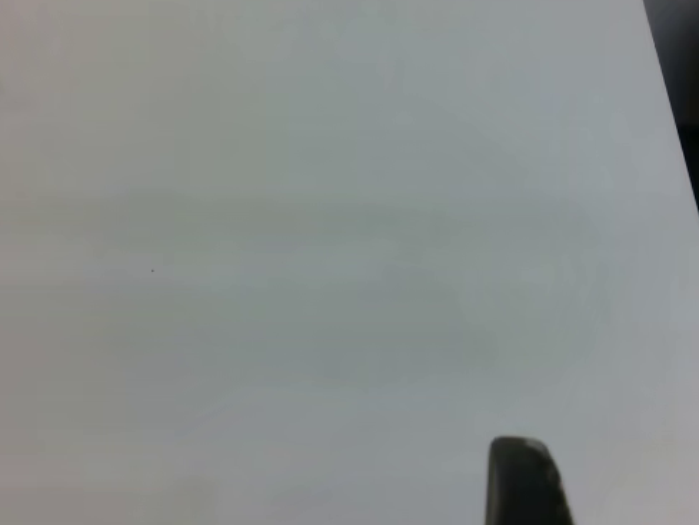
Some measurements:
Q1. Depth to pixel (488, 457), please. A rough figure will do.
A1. 48 centimetres

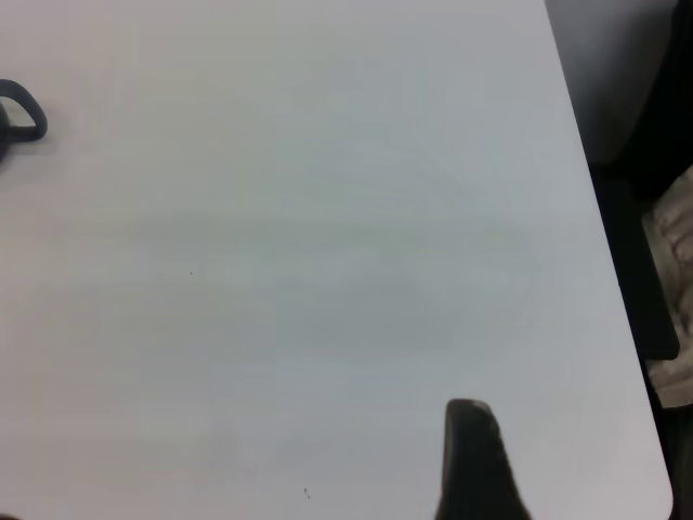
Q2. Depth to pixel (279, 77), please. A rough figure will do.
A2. 63 centimetres

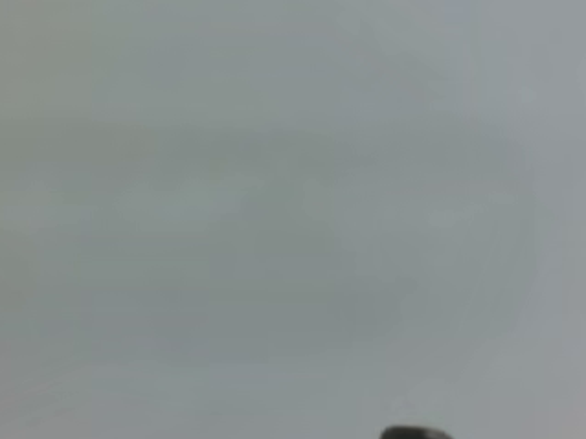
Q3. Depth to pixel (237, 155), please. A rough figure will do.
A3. 55 centimetres

